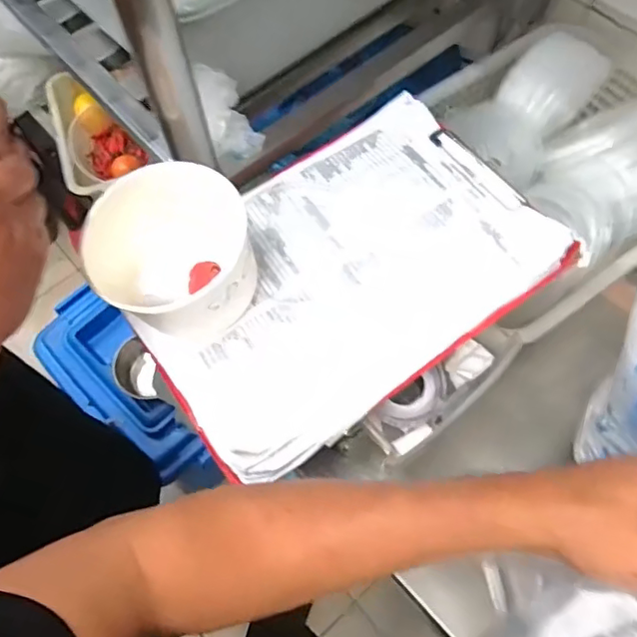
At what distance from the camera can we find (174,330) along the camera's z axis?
0.462m

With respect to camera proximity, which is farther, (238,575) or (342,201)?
(342,201)

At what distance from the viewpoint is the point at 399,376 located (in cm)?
45.4

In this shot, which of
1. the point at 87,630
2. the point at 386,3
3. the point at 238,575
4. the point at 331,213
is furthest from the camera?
the point at 386,3

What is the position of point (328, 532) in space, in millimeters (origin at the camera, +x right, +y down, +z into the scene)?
(6, 119, 319)

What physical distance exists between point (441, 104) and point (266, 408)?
1.481 feet

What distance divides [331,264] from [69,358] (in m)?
0.808

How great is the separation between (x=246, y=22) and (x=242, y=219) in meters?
0.182

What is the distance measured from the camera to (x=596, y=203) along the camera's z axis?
616 mm

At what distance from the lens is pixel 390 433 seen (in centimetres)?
49.5

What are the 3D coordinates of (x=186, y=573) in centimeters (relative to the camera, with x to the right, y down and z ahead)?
(-7.0, 13.5, 30.3)

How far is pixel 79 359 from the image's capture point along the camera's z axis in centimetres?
112.3

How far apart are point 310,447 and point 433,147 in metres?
0.311

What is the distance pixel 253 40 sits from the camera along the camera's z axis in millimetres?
492

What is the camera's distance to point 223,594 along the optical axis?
312mm

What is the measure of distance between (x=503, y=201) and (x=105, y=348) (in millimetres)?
862

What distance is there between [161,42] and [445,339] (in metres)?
0.303

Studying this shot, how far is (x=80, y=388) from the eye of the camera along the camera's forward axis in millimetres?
1116

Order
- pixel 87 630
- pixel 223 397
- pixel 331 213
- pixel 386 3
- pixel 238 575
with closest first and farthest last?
pixel 87 630 → pixel 238 575 → pixel 223 397 → pixel 331 213 → pixel 386 3

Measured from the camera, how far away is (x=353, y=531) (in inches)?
12.56

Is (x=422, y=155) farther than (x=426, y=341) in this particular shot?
Yes

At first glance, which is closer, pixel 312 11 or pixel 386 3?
pixel 312 11

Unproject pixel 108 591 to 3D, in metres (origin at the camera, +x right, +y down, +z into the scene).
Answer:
(-0.104, 0.135, 0.283)
